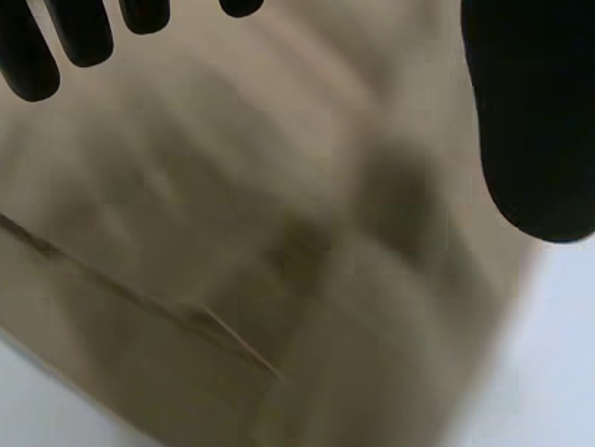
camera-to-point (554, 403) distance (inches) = 10
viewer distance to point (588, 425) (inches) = 9
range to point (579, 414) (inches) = 10
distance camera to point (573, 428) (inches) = 9
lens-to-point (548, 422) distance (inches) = 9
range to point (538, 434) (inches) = 9
